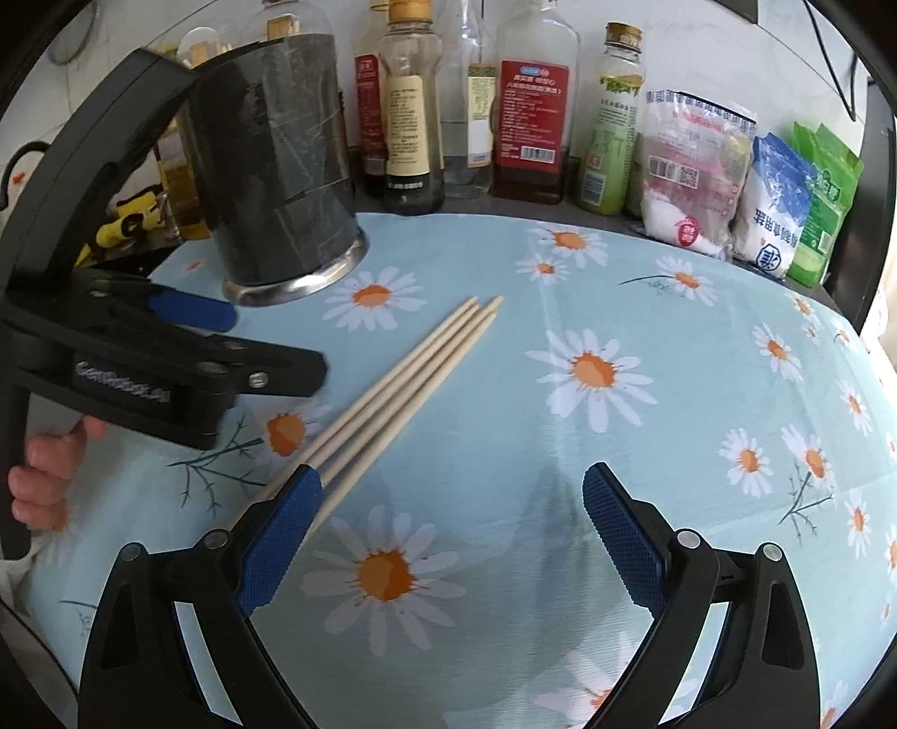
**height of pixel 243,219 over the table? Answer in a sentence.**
Its height is 6 cm.

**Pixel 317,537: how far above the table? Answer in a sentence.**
It's 0 cm up.

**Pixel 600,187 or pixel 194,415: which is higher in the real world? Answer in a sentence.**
It's pixel 194,415.

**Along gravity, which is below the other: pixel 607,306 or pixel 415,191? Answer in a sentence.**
It's pixel 607,306.

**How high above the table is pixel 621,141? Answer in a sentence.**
Its height is 8 cm.

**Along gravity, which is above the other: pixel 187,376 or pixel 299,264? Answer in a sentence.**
It's pixel 187,376.

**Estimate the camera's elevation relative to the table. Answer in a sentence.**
The camera is at 12 cm.

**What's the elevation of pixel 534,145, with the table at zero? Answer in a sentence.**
Its height is 6 cm.

